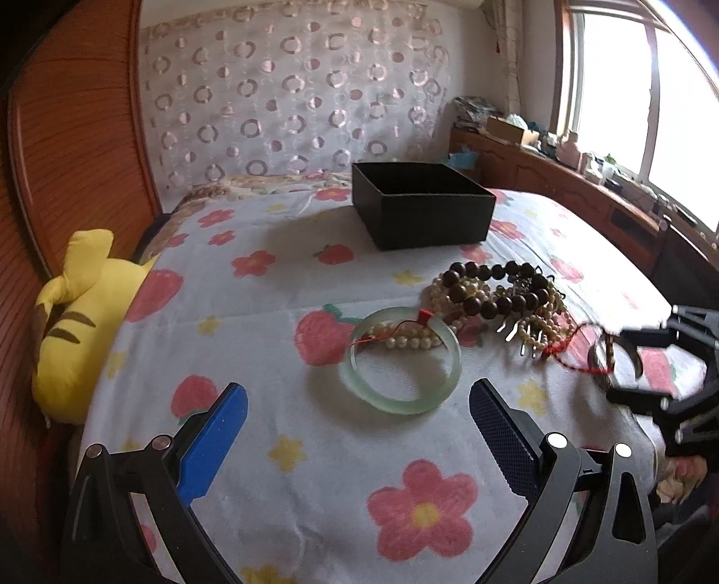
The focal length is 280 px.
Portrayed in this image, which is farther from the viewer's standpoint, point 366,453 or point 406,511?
point 366,453

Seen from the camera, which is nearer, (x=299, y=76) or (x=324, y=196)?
(x=324, y=196)

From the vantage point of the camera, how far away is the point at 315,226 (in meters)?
0.30

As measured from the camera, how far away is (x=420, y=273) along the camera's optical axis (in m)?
0.23

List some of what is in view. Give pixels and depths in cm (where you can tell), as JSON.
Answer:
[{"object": "flowered bed", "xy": [315, 458], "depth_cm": 12.2}, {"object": "pale green bangle", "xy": [405, 362]}, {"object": "white bedspread", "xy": [279, 485], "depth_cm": 11.0}, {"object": "black box", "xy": [423, 205], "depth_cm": 23.1}]

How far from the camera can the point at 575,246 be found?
29.9 centimetres

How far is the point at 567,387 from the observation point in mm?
146

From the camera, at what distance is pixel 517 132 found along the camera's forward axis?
1.30 m

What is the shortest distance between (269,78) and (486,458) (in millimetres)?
2154

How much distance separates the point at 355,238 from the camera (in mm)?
278

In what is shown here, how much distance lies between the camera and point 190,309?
7.84 inches

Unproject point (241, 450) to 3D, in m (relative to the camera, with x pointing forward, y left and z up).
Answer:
(0.122, 0.062, -0.076)

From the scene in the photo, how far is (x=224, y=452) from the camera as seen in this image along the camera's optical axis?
8.2cm

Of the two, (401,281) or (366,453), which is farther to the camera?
(401,281)

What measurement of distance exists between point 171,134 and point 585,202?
2.63 metres

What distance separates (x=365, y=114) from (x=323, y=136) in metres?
0.35

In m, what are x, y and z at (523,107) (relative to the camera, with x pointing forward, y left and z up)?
(1.457, -1.288, 1.560)

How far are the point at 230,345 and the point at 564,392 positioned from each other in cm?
23.3
